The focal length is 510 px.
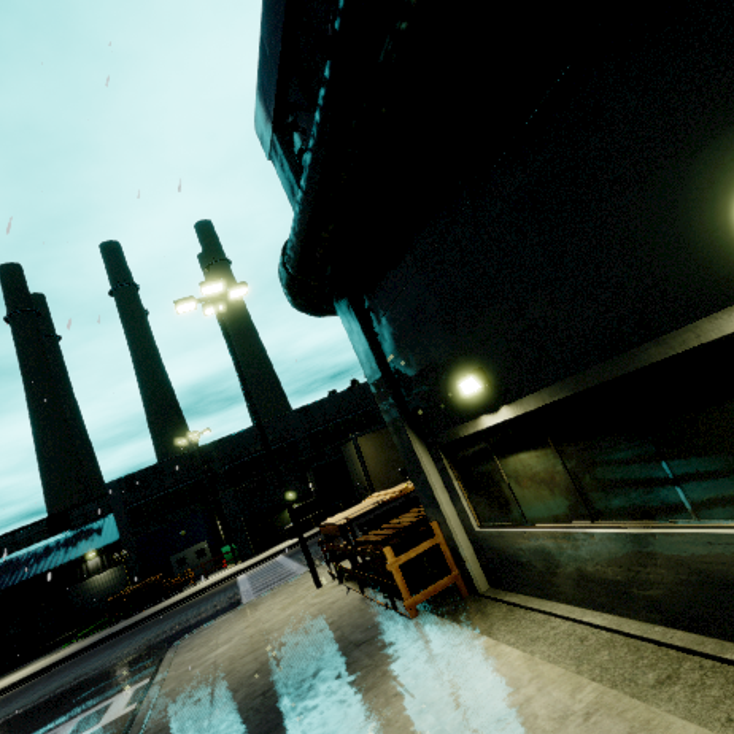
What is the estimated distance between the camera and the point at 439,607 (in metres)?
9.63

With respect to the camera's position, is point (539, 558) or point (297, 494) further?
point (297, 494)

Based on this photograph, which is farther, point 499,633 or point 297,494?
point 297,494

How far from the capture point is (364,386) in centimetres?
5212

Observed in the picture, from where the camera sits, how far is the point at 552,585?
7274mm

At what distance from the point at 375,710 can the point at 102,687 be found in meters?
15.7

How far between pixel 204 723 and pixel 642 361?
901cm

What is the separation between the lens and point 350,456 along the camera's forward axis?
23418 mm

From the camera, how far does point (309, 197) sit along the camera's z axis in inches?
277

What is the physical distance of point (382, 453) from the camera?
2235 centimetres

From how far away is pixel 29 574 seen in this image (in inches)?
1707

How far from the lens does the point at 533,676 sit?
5.67 metres

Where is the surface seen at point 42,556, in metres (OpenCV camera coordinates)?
(-27.50, 15.78, 46.05)

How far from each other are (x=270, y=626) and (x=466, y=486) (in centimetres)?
779

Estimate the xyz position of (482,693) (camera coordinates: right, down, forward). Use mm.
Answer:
(1241, 3443, 5823)

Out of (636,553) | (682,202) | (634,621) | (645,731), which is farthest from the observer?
(634,621)

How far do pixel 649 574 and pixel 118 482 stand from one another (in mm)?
46344

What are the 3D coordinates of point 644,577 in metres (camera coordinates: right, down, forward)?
(2.91, 2.17, 5.51)

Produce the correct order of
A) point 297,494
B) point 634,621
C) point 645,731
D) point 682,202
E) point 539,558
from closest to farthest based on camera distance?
point 682,202 → point 645,731 → point 634,621 → point 539,558 → point 297,494

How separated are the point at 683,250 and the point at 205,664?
13715 mm

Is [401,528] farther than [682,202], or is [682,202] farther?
[401,528]

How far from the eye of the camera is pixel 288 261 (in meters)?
9.06

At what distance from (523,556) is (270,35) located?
32.4 feet
